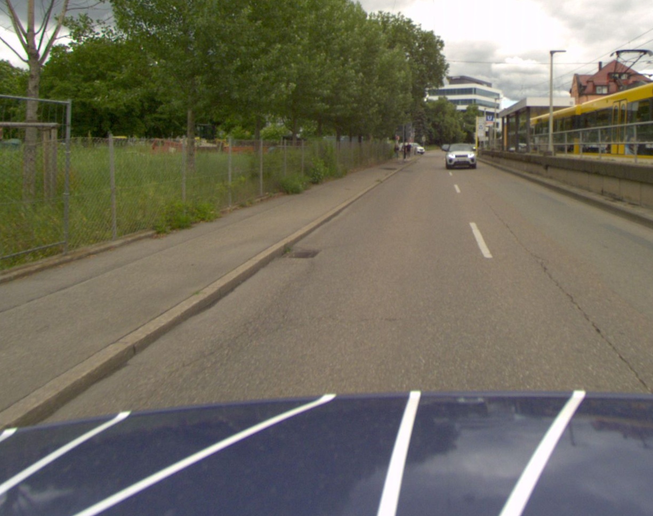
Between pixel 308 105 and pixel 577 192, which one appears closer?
pixel 577 192

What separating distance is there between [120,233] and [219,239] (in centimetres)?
152

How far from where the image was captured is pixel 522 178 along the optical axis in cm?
1967

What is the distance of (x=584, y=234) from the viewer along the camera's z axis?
790cm

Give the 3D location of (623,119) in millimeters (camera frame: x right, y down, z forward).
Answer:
(10662, -4759, 15352)

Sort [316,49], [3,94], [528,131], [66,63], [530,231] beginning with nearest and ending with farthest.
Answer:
[530,231], [316,49], [528,131], [66,63], [3,94]

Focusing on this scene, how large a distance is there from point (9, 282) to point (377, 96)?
72.2 ft

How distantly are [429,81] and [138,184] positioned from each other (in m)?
56.3

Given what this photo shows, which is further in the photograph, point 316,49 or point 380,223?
point 316,49

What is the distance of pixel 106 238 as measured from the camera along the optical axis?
8.31m

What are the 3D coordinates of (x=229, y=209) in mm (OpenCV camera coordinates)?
(-2116, -1155, 11636)

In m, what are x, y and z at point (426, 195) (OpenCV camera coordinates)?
(3.20, -1.92, 15.19)

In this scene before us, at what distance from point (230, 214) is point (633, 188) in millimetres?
8926

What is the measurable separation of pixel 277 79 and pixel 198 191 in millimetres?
3598

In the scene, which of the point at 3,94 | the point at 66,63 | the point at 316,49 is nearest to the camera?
the point at 316,49

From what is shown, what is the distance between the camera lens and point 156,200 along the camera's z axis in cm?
911

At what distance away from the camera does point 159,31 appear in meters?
12.9

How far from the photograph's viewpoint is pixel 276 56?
11922 mm

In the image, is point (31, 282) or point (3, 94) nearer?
point (31, 282)

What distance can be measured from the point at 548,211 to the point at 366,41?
51.8 feet

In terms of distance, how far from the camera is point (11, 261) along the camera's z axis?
788 centimetres

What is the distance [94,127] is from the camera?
52.6m

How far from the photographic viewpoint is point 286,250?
8.04 meters
